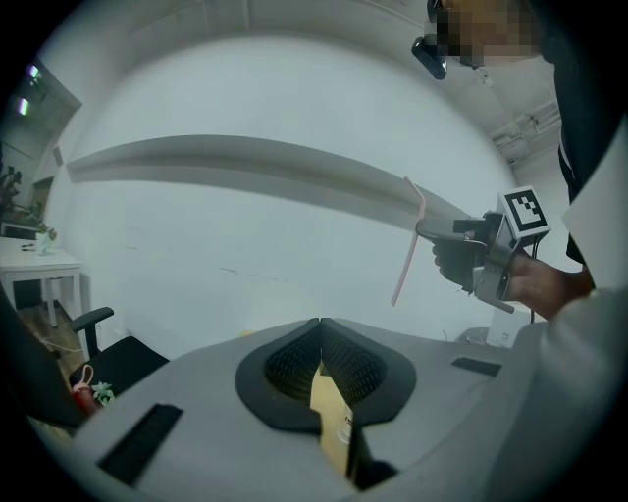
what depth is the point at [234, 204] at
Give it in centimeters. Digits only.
60.5
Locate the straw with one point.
[409, 256]
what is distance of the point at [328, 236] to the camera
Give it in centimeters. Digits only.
66.0
